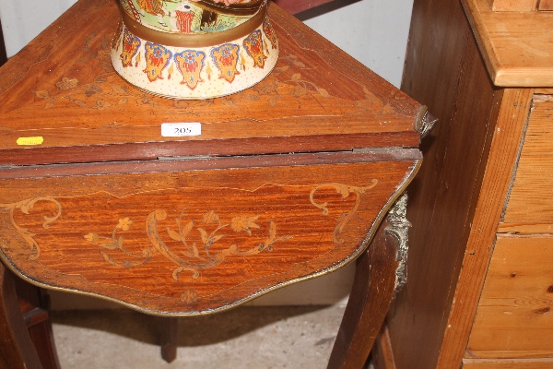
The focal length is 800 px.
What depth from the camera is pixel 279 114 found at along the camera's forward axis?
999mm

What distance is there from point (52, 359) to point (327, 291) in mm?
661

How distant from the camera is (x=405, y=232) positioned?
3.57 feet

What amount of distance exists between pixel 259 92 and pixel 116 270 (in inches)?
11.6

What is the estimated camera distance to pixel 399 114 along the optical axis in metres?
1.01

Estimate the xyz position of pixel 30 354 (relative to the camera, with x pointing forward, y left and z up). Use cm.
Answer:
(120, 38, -26)

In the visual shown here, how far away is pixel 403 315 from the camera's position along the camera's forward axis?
153 centimetres

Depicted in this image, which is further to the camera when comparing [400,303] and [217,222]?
[400,303]

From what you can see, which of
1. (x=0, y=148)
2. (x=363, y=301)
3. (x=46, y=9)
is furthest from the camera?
(x=46, y=9)

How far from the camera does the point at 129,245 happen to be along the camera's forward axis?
39.7 inches

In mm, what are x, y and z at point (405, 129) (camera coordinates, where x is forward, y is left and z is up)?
(998, -159, 67)

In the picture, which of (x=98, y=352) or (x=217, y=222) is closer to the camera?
(x=217, y=222)

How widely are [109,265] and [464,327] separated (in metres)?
0.53

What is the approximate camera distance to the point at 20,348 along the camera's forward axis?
3.76 ft

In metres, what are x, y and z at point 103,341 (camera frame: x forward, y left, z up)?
(1.79, 0.39, -0.36)

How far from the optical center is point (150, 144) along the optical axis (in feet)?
3.13

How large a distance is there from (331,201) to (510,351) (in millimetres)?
437

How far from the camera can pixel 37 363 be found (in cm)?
125

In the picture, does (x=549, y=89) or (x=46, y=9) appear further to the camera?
(x=46, y=9)

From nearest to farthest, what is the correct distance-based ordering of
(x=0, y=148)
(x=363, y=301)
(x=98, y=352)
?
1. (x=0, y=148)
2. (x=363, y=301)
3. (x=98, y=352)

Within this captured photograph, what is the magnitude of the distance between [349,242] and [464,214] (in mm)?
179

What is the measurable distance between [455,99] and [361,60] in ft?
1.56

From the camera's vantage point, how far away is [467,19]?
1066mm
